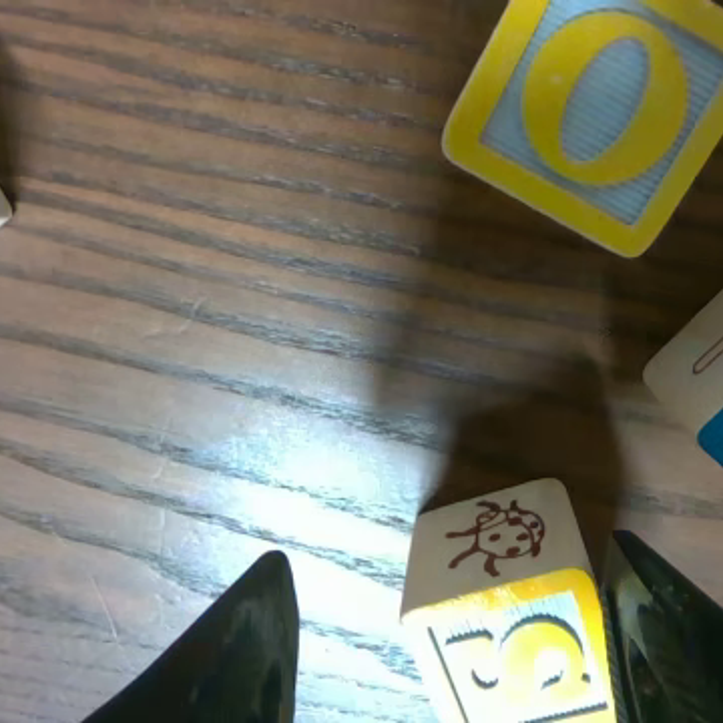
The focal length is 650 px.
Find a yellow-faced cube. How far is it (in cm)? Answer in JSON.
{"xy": [609, 83], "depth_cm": 7.8}
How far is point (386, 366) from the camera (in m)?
0.120
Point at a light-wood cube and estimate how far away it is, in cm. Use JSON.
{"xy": [503, 611], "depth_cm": 9.7}
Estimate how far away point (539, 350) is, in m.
0.118
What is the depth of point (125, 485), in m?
0.130
